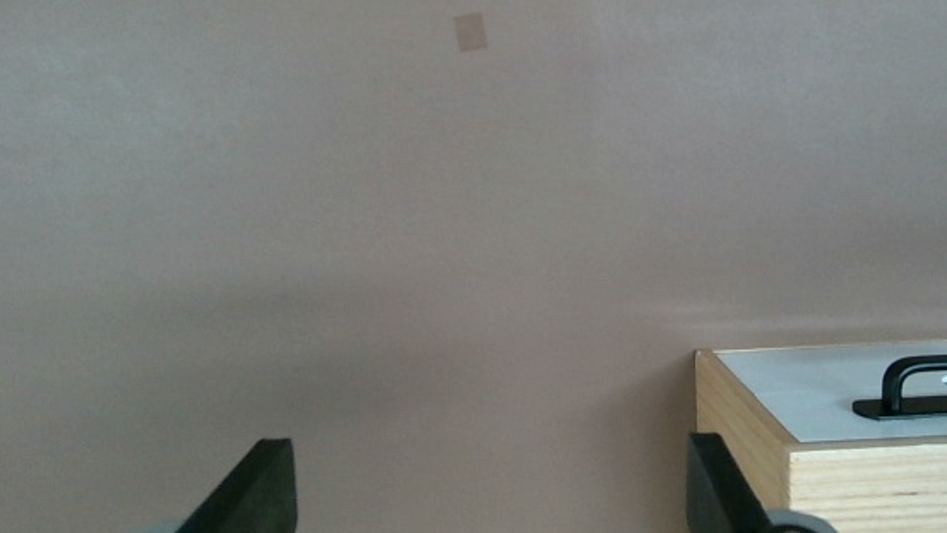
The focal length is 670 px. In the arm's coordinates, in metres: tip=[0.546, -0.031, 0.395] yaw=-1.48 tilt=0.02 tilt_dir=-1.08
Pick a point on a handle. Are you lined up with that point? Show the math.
Handle: pixel (891, 405)
Spot straight below the gripper: (514, 234)
Offset right in the image ≈ 0.239 m
Offset up in the image ≈ -0.093 m
Image right, in the arm's axes = (cos(yaw), sin(yaw)) = (cos(-1.48), sin(-1.48)) = (0.091, -0.996)
Image up, in the arm's axes = (-sin(yaw), cos(yaw)) = (0.996, 0.091)
Move = offset right × image right + offset up × image up = 0.239 × (0.091, -0.996) + (-0.093) × (0.996, 0.091) = (-0.071, -0.247) m
Target = tip + move = (0.546, -0.031) + (-0.071, -0.247) = (0.475, -0.278) m
Length of the move = √((-0.071)² + (-0.247)²) = 0.257 m
Lined up (within 0.02 m)? 0.257 ≥ 0.02, so no
